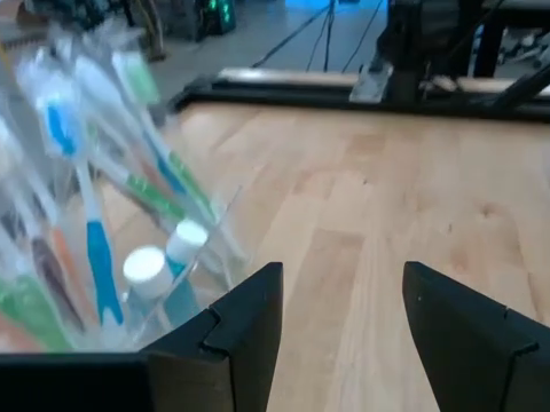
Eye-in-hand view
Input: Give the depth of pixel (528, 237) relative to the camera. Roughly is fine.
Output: 327 mm.
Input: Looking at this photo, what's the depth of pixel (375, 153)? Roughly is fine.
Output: 473 mm.
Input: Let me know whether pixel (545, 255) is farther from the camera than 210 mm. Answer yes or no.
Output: Yes.
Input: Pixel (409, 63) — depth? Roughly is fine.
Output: 528 mm.
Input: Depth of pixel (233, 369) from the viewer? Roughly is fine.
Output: 61 mm.
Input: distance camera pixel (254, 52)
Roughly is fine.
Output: 3839 mm.
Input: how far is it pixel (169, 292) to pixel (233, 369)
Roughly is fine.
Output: 172 mm.
